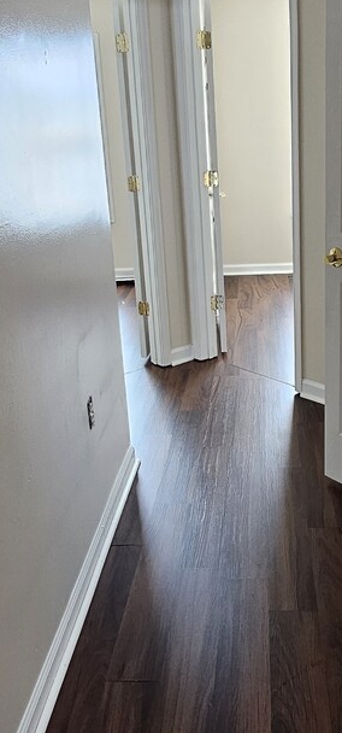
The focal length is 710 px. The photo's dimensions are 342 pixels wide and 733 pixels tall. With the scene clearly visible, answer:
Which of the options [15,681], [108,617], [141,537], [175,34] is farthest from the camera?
[175,34]

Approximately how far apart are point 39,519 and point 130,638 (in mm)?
527

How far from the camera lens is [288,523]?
8.32 ft

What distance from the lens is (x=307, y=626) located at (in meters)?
2.02

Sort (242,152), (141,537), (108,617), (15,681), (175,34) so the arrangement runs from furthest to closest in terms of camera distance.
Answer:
(242,152) > (175,34) > (141,537) > (108,617) > (15,681)

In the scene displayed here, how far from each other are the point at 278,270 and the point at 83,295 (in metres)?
4.35

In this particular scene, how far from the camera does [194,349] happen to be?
432 centimetres

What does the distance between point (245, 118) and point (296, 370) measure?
9.93 ft

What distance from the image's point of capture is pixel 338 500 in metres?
2.67

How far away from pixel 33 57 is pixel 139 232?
219cm

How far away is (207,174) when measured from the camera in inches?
156

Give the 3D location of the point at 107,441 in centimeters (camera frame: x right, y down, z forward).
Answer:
(-22, 27, 261)

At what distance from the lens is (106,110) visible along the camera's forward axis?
514 cm

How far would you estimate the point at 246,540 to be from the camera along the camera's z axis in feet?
8.08

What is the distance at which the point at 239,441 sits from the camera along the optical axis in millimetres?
3232

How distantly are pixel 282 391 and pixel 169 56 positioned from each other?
1.88m

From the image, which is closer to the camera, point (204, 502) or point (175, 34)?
point (204, 502)

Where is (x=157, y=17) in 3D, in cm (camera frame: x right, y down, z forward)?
(-6, -181, 371)

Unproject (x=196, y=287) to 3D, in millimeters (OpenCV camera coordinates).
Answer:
(159, -463, 4176)

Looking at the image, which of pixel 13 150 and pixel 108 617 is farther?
pixel 108 617

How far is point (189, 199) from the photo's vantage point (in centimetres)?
398

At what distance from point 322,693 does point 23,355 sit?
3.67 ft

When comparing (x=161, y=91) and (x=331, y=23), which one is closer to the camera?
(x=331, y=23)
